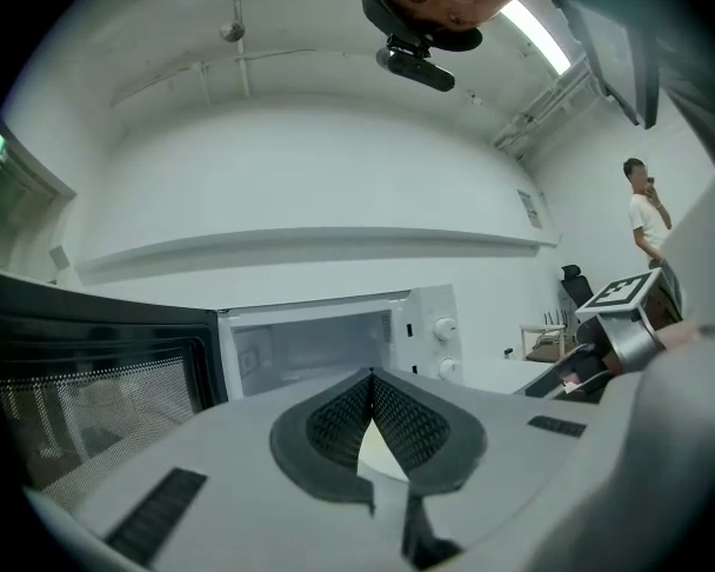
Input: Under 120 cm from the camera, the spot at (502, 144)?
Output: no
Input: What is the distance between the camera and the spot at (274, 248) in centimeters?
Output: 96.2 cm
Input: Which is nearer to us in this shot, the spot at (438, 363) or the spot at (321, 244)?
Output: the spot at (438, 363)
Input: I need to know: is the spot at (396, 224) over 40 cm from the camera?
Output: yes
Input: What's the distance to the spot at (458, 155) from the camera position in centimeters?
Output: 131.9 cm
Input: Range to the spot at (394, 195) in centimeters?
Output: 104.0 cm
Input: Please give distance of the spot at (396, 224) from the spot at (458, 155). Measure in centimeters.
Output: 118.8 cm
